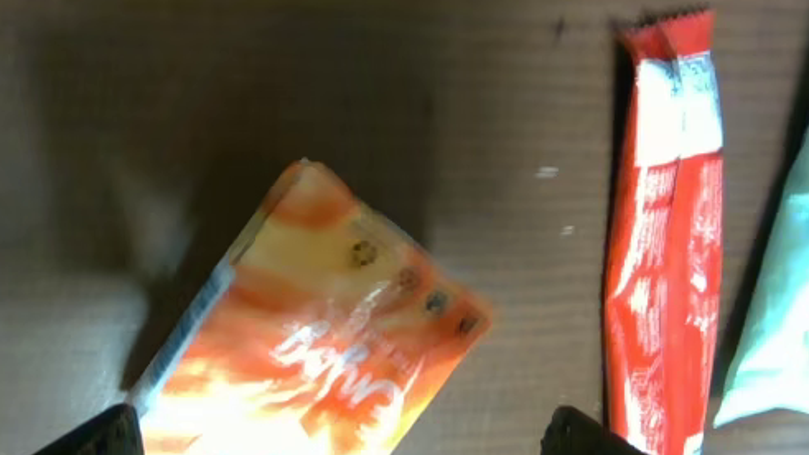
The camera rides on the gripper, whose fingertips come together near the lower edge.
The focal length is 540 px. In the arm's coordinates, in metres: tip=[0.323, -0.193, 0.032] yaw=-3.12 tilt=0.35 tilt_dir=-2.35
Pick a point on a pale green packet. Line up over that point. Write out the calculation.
Pale green packet: pixel (798, 360)
Going straight down, the gripper lands at: (319, 405)
Gap right in the picture ~ 0.148 m
Gap up in the picture ~ -0.011 m (measured parallel to the ground, though from here the point appears above the landing spot)
Picture right, in the arm's axes = (cos(yaw), sin(yaw)) = (cos(-3.12), sin(-3.12)) = (-1.000, -0.022)
Picture up, in the arm's axes = (-sin(yaw), cos(yaw)) = (0.022, -1.000)
Move = gap right * picture right + gap up * picture up = 0.148 * (-1.000, -0.022) + (-0.011) * (0.022, -1.000) = (-0.148, 0.008) m
Target = tip + move = (0.323, -0.193) + (-0.148, 0.008) = (0.175, -0.185) m
Length of the move = sqrt((-0.148)**2 + 0.008**2) = 0.148 m
Lined up before the move (within 0.02 m)? 0.148 >= 0.02, so no
